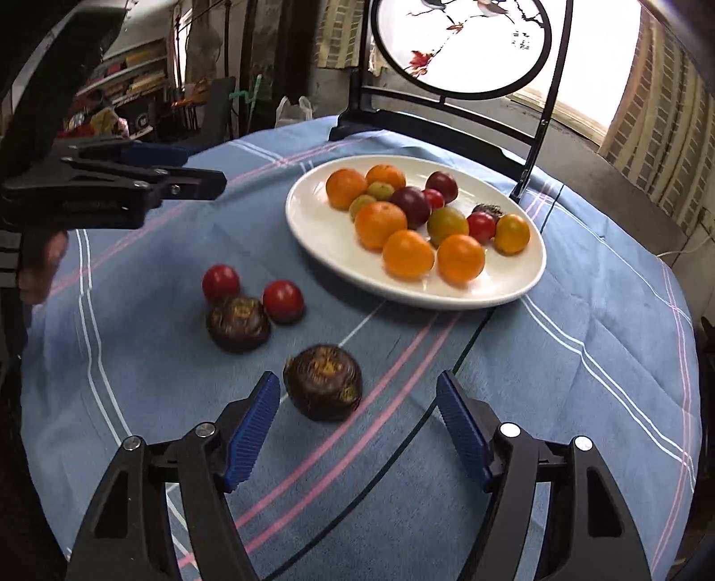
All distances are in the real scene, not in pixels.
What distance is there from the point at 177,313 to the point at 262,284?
7.5cm

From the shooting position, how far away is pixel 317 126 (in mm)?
480

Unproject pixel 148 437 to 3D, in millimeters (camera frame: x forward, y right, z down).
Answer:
(117, -130, 82)

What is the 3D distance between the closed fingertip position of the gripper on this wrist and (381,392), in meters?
0.038

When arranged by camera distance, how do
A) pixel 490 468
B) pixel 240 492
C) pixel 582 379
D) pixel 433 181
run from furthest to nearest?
pixel 433 181
pixel 582 379
pixel 240 492
pixel 490 468

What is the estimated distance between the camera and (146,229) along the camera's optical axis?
24.5 centimetres

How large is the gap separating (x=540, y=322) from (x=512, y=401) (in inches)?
3.53

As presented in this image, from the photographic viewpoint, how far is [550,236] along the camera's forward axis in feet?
1.000

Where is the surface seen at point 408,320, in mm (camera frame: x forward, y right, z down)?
(196, 35, 11)

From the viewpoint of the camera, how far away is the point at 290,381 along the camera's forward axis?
0.142 meters

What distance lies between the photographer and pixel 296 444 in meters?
0.135

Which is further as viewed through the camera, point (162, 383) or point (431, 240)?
point (431, 240)

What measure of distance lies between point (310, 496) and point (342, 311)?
0.413 feet

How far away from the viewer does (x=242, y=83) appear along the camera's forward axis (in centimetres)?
127.4

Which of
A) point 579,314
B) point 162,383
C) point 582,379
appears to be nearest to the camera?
point 162,383

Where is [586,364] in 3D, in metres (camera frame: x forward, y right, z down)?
(0.178, 0.201, 0.053)

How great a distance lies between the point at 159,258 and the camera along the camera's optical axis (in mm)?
216

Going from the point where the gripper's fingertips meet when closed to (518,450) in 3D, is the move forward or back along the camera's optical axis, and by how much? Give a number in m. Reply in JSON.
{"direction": "back", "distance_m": 0.067}

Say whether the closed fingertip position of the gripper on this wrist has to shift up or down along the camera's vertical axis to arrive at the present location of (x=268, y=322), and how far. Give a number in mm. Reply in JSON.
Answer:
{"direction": "up", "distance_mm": 25}

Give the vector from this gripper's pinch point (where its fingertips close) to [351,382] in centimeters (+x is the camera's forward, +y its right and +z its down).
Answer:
(1.2, -0.5, 0.5)

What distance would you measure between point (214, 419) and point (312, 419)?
2.33 inches

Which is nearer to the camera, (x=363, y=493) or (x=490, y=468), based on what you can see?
(x=490, y=468)

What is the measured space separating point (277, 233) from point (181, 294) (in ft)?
0.345

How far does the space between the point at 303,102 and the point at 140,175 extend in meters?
1.247

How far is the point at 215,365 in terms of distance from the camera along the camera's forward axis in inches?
6.25

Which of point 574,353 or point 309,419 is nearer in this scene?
point 309,419

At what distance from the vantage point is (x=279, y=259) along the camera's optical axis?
22.5cm
